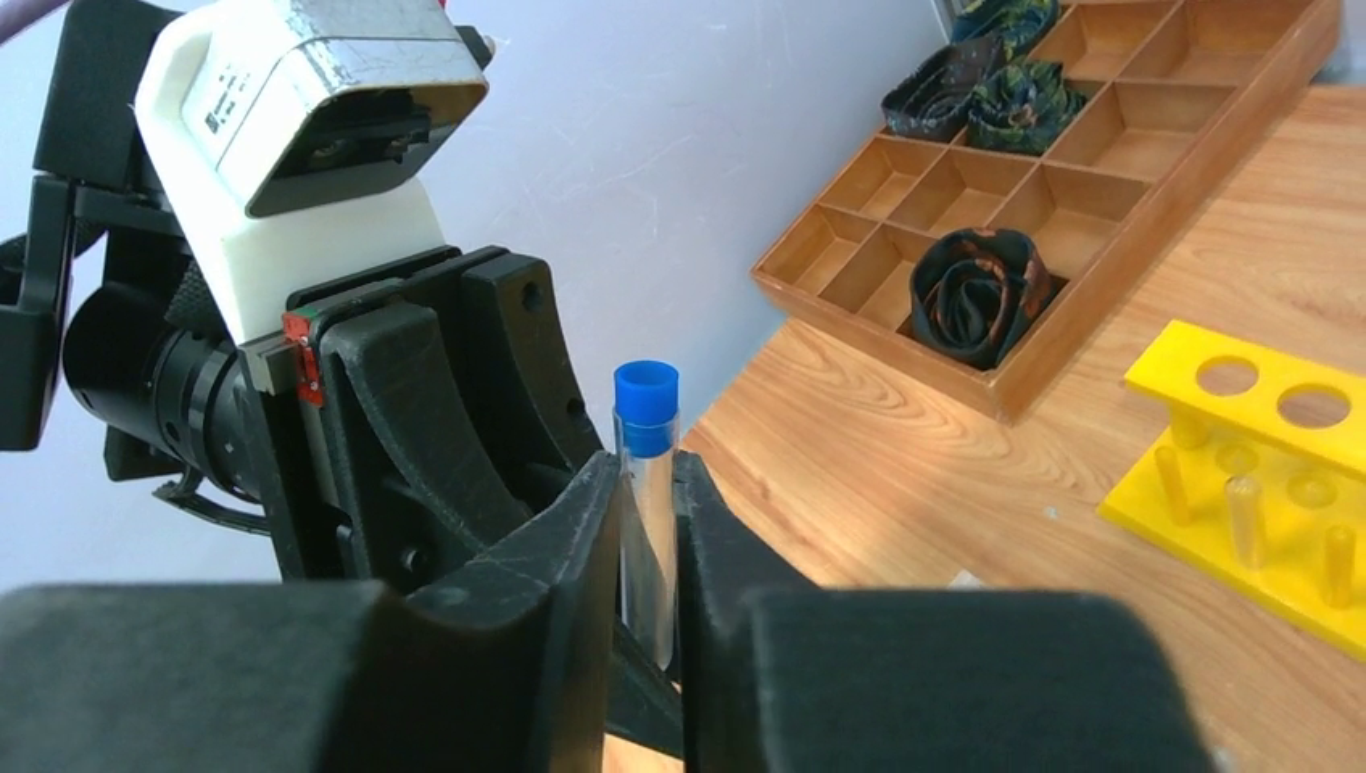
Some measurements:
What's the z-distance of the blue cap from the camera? 0.139 meters
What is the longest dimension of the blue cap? 0.019 meters
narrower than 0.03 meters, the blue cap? yes
